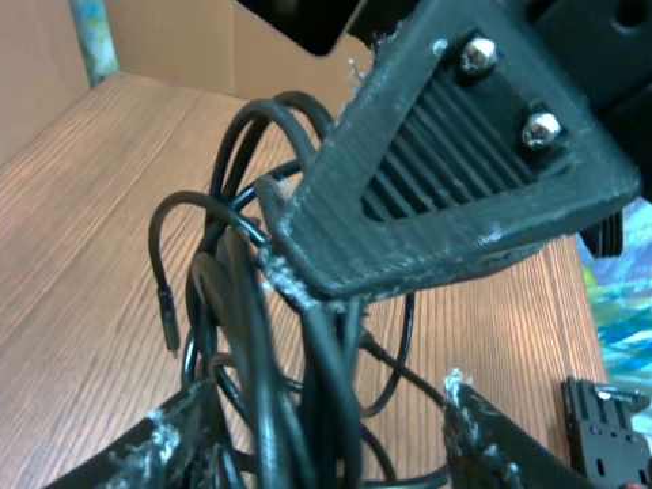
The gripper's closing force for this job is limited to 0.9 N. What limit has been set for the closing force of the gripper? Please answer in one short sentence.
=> The closing force is limited to 0.9 N.
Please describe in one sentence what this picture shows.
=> The picture shows a tangled bundle of black cables on a table with a brown wood grain, with black mechanical parts, including a triangular piece with two shiny screws, close to the camera.
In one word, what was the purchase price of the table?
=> Unknown
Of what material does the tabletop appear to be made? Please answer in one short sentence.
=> The tabletop appears to be made of wood or a wood-grain material.
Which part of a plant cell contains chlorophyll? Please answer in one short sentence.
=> Chlorophyll is contained in the chloroplasts.
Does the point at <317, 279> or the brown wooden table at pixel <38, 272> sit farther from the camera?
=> the brown wooden table at pixel <38, 272>
